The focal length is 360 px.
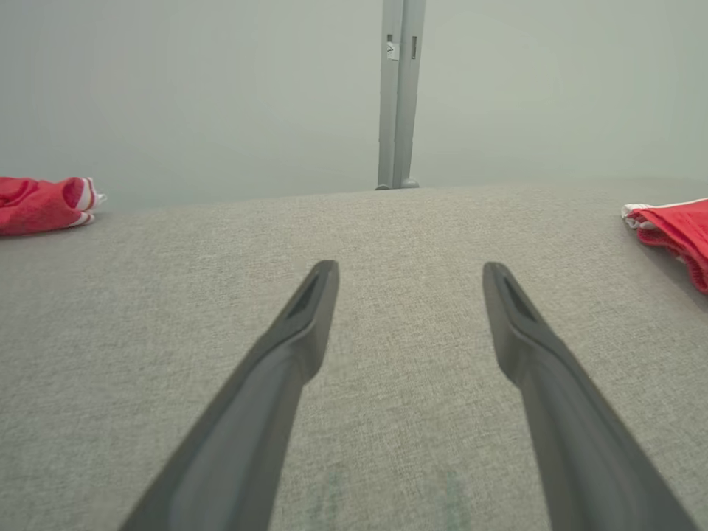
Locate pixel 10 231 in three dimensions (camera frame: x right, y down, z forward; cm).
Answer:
(-27.4, -2.7, 30.8)

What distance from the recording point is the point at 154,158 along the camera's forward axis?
1.997ft

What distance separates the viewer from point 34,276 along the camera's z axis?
26.1 cm

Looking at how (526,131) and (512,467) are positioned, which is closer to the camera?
(512,467)

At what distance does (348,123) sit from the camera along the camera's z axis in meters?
0.64

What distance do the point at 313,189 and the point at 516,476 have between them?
61.2 cm

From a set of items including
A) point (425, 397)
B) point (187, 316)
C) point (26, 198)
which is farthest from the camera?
point (26, 198)

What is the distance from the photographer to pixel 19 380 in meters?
0.19

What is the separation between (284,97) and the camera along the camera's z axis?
593 millimetres

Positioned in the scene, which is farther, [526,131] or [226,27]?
[526,131]

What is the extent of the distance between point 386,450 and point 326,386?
4.3cm

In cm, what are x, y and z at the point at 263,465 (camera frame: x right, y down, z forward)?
(-1.5, 3.4, 6.4)

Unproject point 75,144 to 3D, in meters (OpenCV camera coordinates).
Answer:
(-0.420, -0.184, 0.575)

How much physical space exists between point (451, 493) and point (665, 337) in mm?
173

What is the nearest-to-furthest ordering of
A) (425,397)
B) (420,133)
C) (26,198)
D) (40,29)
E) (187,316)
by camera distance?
(425,397)
(187,316)
(26,198)
(40,29)
(420,133)

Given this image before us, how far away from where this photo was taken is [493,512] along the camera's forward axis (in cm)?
13.7

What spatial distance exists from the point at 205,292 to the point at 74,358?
0.238 ft

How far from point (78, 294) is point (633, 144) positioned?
1061mm

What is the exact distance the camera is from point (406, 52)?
0.59 meters

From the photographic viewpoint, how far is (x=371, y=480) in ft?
0.49

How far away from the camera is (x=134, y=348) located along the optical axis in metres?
0.21

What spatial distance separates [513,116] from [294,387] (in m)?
0.78

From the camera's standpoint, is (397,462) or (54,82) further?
(54,82)
